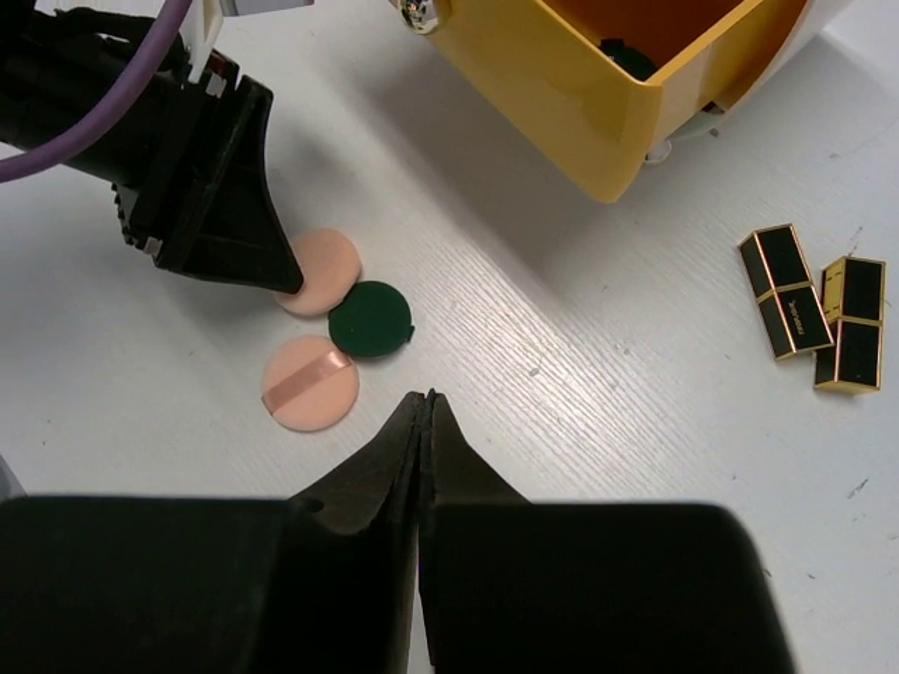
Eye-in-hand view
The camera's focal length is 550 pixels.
- Need the farther of the pink disc at <329, 260> and the yellow drawer from the camera.
- The pink disc
- Width of the dark green disc at <370, 326> please. A rough figure will do.
- 5 centimetres
- From the camera, how far is the dark green disc at <370, 326>? A rough figure will do.
- 34 centimetres
- What's the spatial distance between the yellow drawer at <528, 52> and the pink disc at <329, 260>? A rough figure will do.
- 18 centimetres
